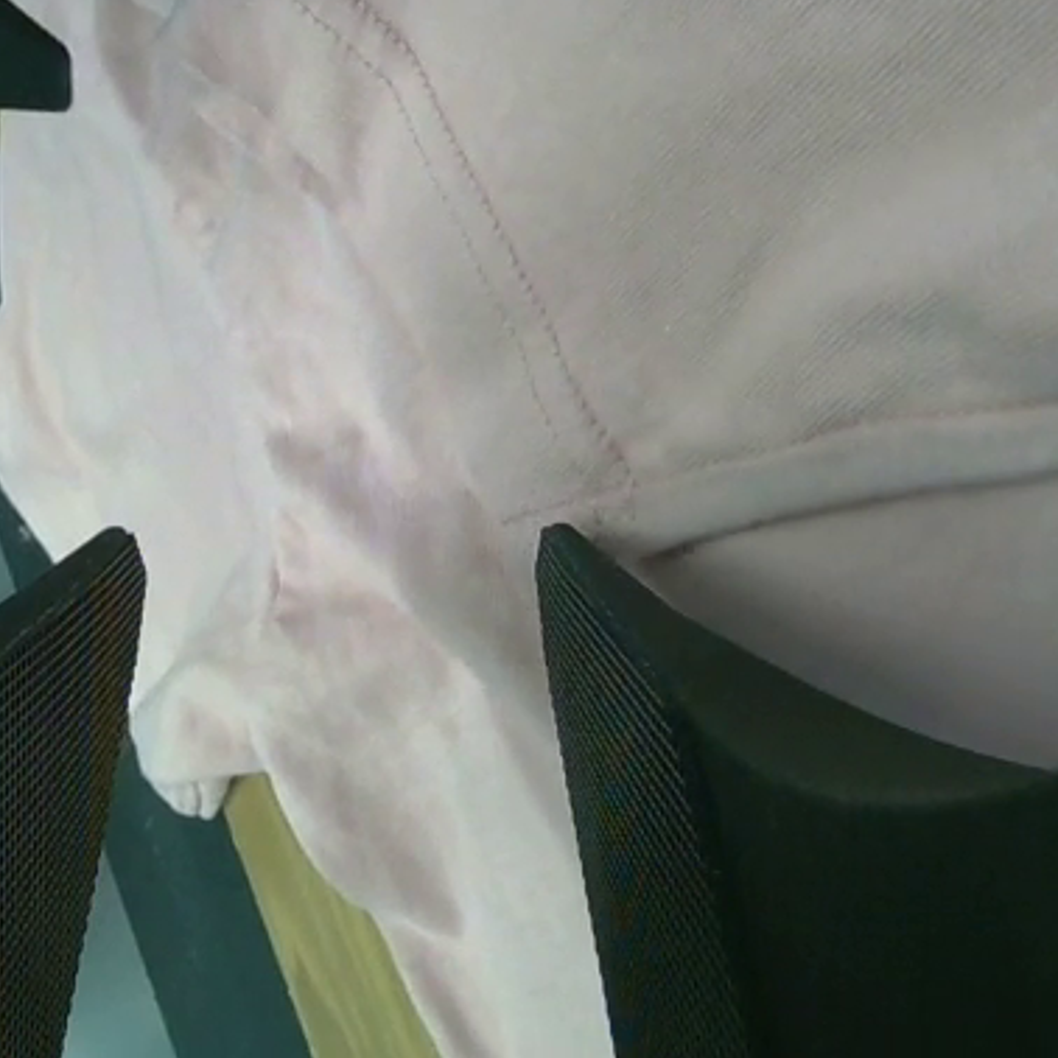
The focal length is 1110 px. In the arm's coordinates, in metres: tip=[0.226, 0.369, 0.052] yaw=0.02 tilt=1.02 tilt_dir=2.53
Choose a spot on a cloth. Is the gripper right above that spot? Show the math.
Cloth: at (701, 144)
Where the gripper would land: (515, 485)
Gap right in the picture: about 0.032 m
Gap up in the picture: about 0.053 m
Picture right, in the arm's axes = (cos(yaw), sin(yaw)) = (cos(0.02), sin(0.02)) = (1.000, 0.020)
Picture up, in the arm's axes = (-sin(yaw), cos(yaw)) = (-0.020, 1.000)
Move = gap right * picture right + gap up * picture up = 0.032 * (1.000, 0.020) + 0.053 * (-0.020, 1.000) = (0.031, 0.054) m
New position = tip + move = (0.226, 0.369) + (0.031, 0.054) = (0.257, 0.423) m
Distance to move = sqrt(0.031^2 + 0.054^2) = 0.062 m
Lined up (within 0.02 m)? 0.062 >= 0.02, so no
